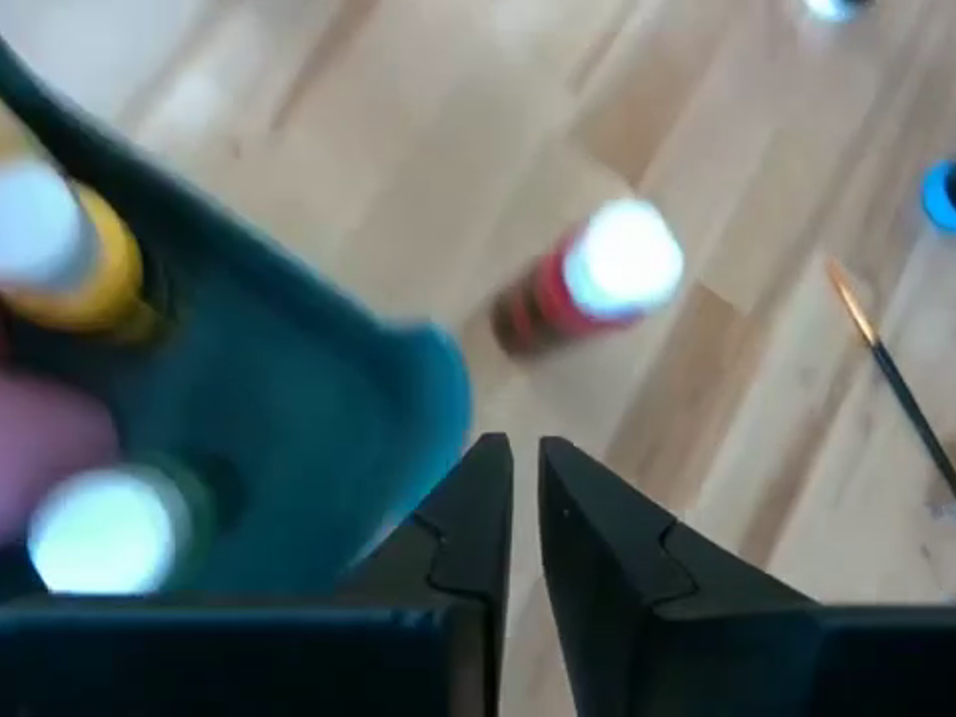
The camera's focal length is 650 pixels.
Consider two statements: the small yellow bottle at pixel 34,236 is to the right of the white cap at pixel 624,261, and the small yellow bottle at pixel 34,236 is to the left of the white cap at pixel 624,261. Which statement fails, the second claim or the first claim?
Options: the second claim | the first claim
=> the first claim
If I drag the white cap at pixel 624,261 straight toward the small yellow bottle at pixel 34,236, which way does it move in the image, right or left?
Options: left | right
=> left
